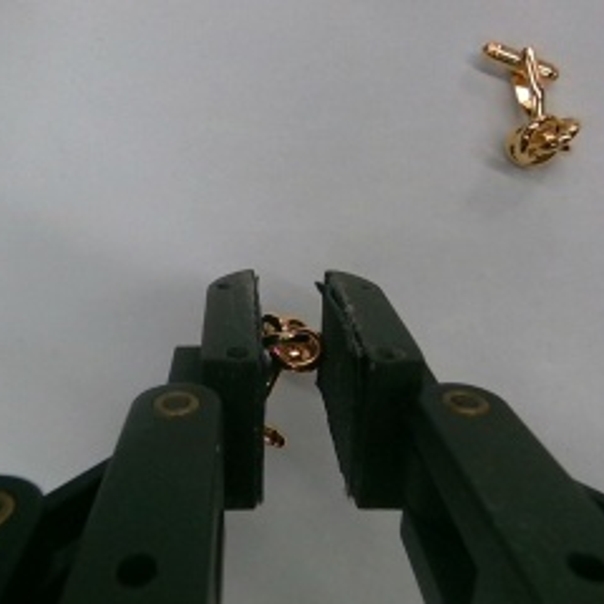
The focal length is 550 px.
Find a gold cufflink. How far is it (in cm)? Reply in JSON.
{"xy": [547, 134], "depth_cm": 11.4}
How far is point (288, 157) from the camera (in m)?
0.125
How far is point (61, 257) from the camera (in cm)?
12.8
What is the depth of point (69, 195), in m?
0.127
